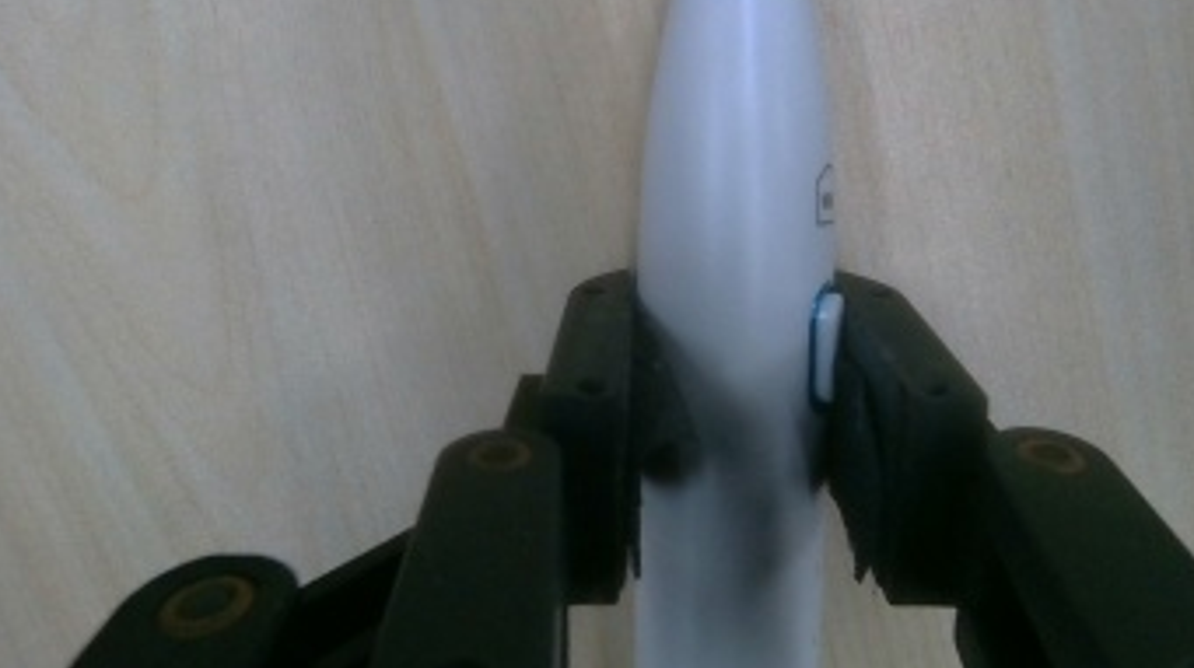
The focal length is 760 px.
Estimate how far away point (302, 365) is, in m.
0.116
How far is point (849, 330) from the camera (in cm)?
8.6
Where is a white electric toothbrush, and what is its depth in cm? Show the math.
Pixel: (737, 173)
Endpoints: (639, 279), (828, 279)
Span in pixels = 828 - 639 = 189 px
True span ≈ 2.2 cm
Distance = focal length × true span / span in pixels = 760 × 2.2 / 189 = 8.8 cm
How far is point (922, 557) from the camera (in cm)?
7.5
